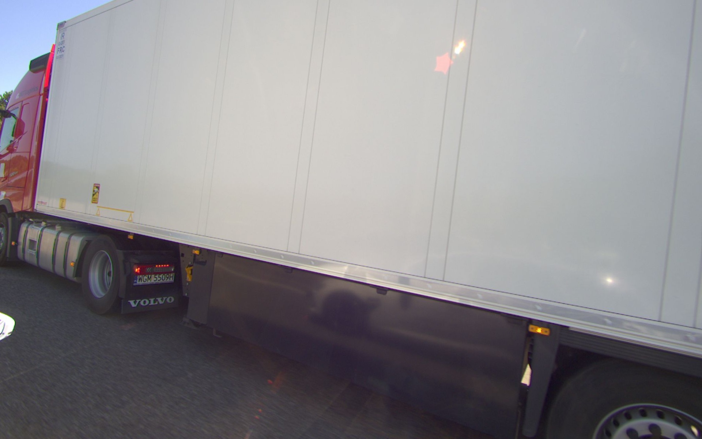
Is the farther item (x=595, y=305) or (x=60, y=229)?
(x=60, y=229)

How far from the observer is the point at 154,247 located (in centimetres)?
530

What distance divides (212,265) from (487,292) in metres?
3.18

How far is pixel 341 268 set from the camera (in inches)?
105

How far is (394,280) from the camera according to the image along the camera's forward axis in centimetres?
237

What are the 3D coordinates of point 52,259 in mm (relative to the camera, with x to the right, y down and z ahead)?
(-4514, 436, 5418)

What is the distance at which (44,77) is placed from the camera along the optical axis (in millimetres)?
6278

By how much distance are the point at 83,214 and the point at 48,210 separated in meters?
1.42

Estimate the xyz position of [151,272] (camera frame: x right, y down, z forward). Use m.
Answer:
(-2.33, 0.48, 4.19)

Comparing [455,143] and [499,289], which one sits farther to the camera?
[455,143]

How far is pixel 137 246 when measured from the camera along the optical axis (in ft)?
15.4

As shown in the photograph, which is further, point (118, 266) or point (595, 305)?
point (118, 266)

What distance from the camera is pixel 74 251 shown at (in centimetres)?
510

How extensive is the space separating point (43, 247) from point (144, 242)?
1758mm

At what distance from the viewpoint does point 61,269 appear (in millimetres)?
5209

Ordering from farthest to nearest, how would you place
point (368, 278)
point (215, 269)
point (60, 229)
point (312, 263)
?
point (60, 229), point (215, 269), point (312, 263), point (368, 278)

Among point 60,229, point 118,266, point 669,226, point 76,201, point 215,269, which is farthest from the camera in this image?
point 60,229

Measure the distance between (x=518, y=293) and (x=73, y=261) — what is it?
577 cm

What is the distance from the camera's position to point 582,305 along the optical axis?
1934 millimetres

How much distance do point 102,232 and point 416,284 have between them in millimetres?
5431

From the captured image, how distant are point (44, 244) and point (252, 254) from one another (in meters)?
4.72

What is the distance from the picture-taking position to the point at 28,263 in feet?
19.1

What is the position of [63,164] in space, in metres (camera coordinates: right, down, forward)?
(-4.29, -0.92, 5.35)
